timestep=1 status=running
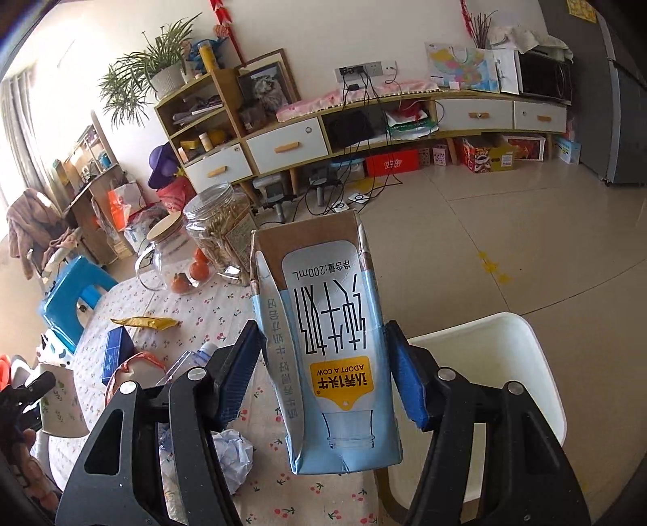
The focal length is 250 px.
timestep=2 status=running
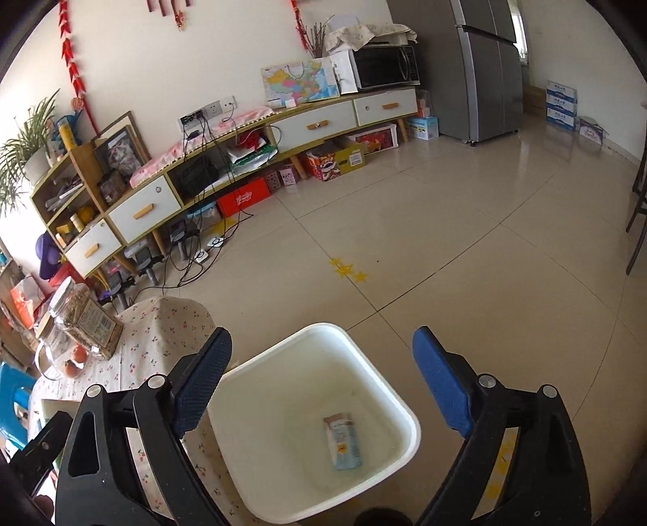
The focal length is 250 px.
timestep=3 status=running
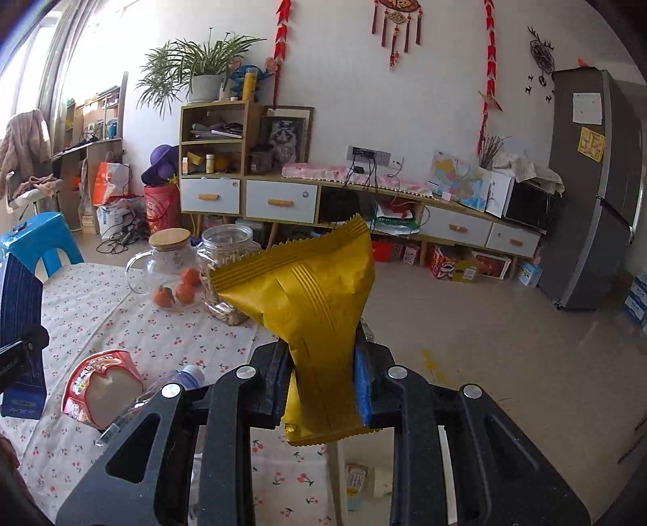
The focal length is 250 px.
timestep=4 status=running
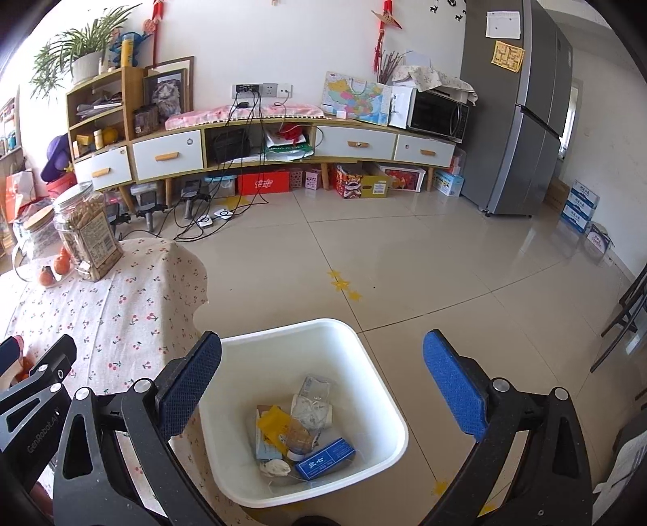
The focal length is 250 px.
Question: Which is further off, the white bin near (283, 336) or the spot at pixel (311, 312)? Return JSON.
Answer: {"answer": "spot at pixel (311, 312)"}

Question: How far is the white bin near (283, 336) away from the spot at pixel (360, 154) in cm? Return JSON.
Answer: {"answer_cm": 118.9}

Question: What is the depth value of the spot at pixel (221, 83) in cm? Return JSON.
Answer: {"answer_cm": 101.8}

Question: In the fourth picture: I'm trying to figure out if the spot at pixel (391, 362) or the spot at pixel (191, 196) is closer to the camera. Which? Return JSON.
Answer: {"answer": "spot at pixel (391, 362)"}

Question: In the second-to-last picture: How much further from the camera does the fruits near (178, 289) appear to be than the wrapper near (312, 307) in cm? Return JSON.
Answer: {"answer_cm": 31.8}

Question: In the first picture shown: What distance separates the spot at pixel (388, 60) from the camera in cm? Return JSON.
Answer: {"answer_cm": 97.5}

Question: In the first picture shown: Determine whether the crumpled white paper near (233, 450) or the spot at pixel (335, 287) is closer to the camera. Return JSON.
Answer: {"answer": "spot at pixel (335, 287)"}

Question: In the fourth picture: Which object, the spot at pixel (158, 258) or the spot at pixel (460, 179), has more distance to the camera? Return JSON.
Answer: {"answer": "spot at pixel (460, 179)"}

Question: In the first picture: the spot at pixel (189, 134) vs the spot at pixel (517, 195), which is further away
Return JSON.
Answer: {"answer": "spot at pixel (189, 134)"}

